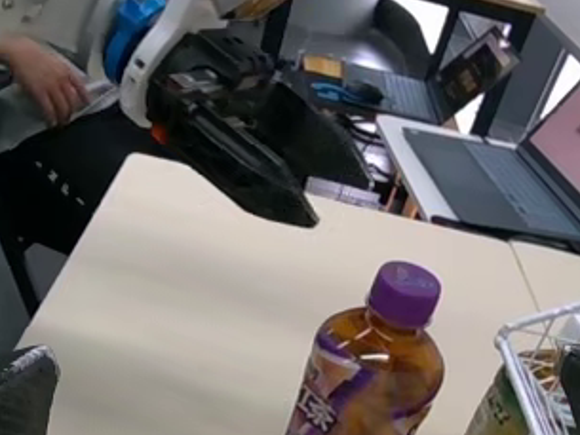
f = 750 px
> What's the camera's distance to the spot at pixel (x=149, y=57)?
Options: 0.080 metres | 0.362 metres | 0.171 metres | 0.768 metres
0.362 metres
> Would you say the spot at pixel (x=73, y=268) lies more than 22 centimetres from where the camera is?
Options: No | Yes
Yes
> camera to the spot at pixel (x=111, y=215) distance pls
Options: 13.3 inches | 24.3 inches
24.3 inches
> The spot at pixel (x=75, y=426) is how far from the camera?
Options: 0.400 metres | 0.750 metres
0.400 metres
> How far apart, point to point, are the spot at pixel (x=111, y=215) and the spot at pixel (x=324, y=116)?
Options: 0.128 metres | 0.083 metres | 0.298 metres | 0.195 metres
0.298 metres
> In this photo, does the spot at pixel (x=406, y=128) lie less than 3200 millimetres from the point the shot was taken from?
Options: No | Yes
Yes
